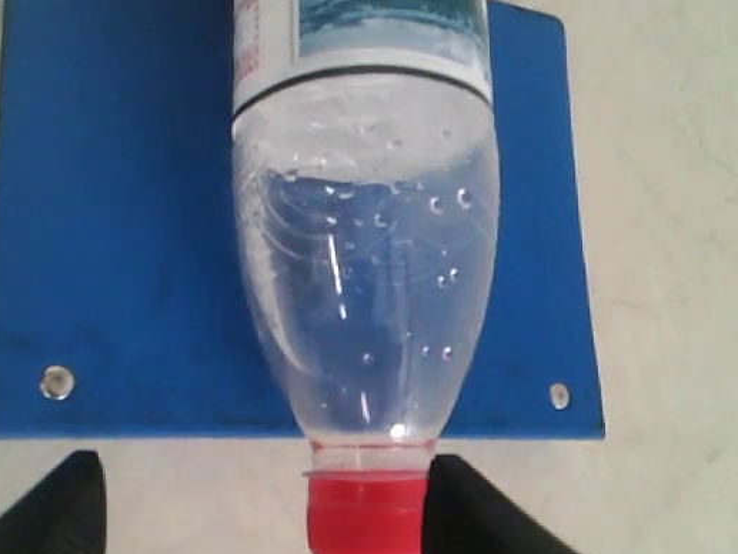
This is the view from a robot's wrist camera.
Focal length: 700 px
If I wanted my jaws lined up with the blue binder @ x=112, y=230, how far would I slide sideways? Give it in centimeters. Count right as positive.

-4.2

Along the gripper's forward direction, how far do the fingertips have left to the blue binder @ x=112, y=230? Give it in centimeters.

7.8

In the picture from the camera on the wrist, what's the up/down difference between the blue binder @ x=112, y=230 and the gripper's direction line? Give it in centimeters. Positive means up.

2.8

